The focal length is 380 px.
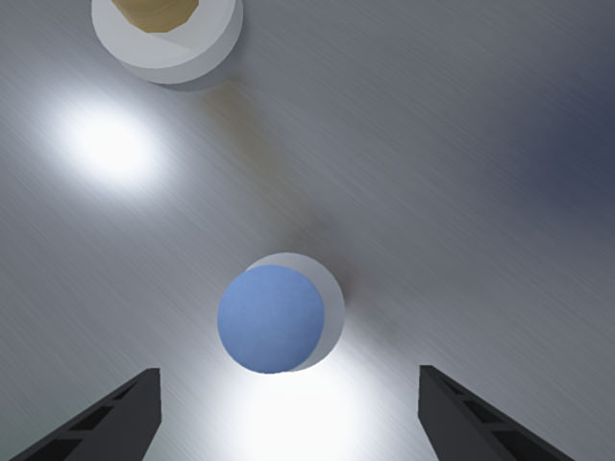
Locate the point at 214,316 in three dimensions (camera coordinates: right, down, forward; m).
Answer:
(-0.052, 0.048, 0.214)

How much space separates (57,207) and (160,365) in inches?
4.56

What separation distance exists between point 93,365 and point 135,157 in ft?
0.405

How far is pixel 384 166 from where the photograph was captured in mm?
218

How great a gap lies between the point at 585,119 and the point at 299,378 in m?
0.215

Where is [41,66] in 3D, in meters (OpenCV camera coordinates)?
(-0.174, -0.107, 0.248)

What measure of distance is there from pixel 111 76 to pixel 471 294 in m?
0.254

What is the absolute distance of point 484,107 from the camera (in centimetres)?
21.9

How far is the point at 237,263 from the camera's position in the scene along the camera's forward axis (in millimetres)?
217

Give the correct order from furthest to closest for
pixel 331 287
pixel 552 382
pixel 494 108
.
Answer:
pixel 494 108, pixel 552 382, pixel 331 287

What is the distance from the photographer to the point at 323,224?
0.710 feet

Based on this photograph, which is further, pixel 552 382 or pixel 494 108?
pixel 494 108

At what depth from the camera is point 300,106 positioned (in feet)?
0.749

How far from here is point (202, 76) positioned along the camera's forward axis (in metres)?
0.237

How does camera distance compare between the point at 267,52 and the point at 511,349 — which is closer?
the point at 511,349

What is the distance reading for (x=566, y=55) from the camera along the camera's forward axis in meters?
0.219

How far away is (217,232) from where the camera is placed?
0.221 m
